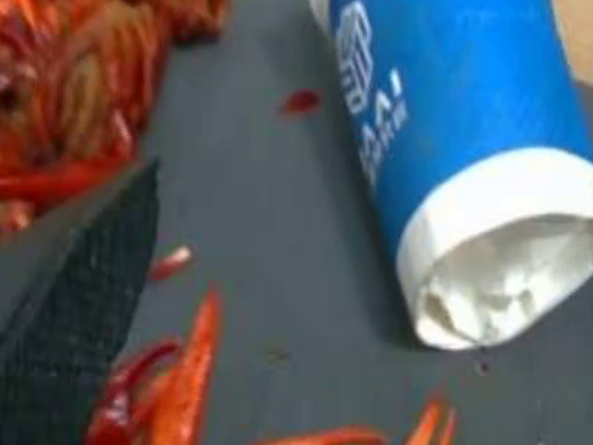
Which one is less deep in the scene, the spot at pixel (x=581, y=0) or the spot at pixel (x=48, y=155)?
Closer: the spot at pixel (x=48, y=155)
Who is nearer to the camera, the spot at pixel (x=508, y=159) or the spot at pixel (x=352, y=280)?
That's the spot at pixel (x=508, y=159).
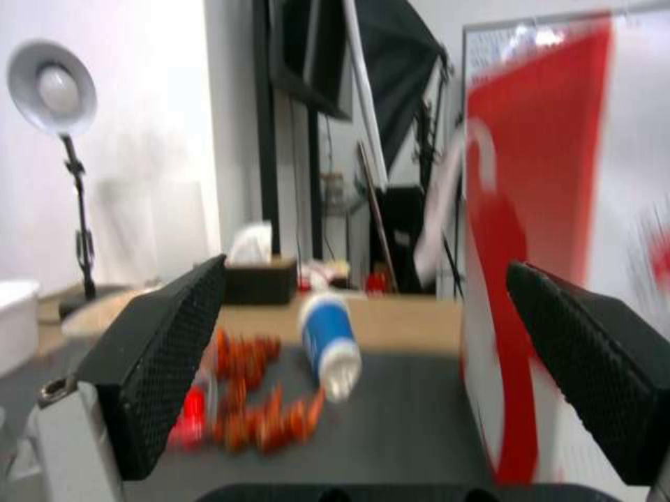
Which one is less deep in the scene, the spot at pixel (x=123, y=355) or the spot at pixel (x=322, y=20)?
Closer: the spot at pixel (x=123, y=355)
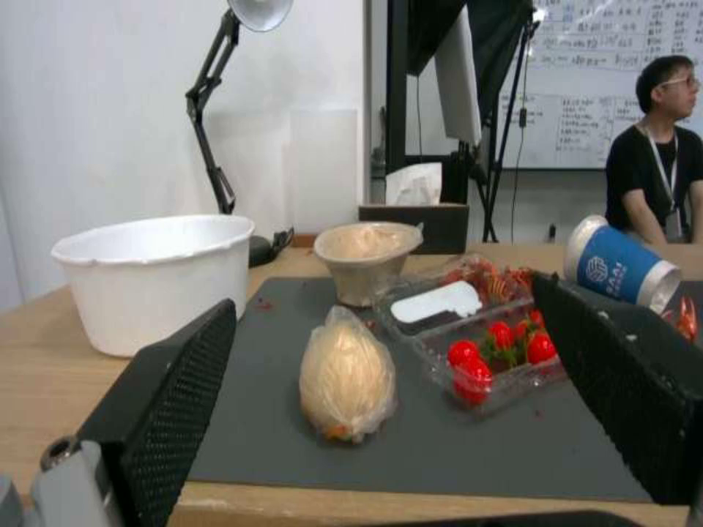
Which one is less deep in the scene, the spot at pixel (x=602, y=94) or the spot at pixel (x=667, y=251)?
Closer: the spot at pixel (x=667, y=251)
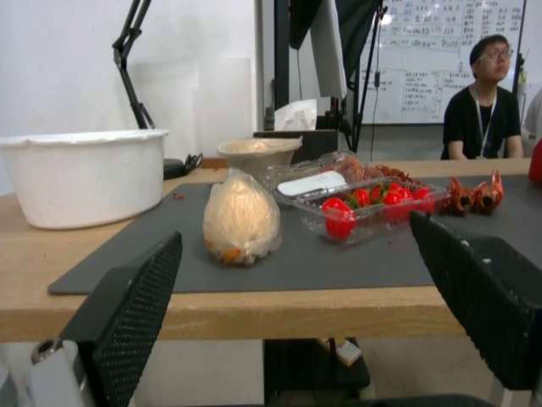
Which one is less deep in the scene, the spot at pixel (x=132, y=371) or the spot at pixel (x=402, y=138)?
Closer: the spot at pixel (x=132, y=371)
